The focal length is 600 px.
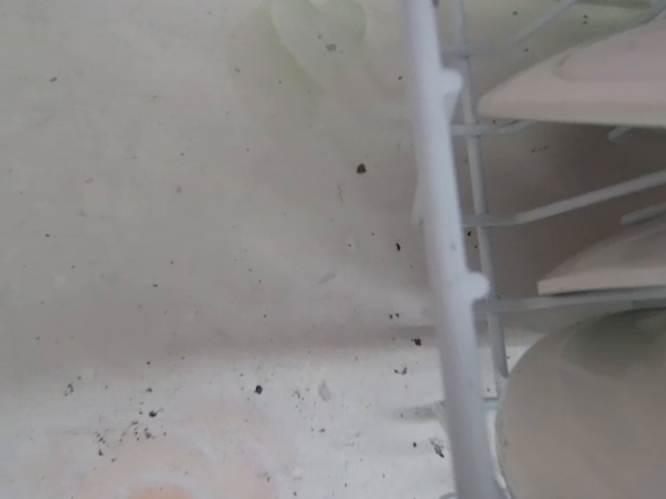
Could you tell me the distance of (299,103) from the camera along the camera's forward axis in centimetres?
19.7

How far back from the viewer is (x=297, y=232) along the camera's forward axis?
190 millimetres

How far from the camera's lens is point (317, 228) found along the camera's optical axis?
0.628ft

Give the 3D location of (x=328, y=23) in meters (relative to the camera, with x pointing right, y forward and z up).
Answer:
(-0.002, 0.204, 0.073)

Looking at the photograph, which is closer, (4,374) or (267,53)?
(4,374)

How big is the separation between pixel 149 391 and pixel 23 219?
2.25 inches

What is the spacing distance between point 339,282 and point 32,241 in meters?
0.089

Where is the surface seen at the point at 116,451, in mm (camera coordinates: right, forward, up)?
(-58, 168, -51)

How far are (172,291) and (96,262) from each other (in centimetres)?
2.2

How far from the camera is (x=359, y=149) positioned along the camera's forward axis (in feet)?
0.653

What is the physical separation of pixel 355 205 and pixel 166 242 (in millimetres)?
60

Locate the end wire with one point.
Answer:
(435, 122)

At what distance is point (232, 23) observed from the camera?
196 millimetres

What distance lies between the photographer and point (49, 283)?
170mm

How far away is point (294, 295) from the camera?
18.6 centimetres

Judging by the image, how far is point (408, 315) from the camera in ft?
0.638
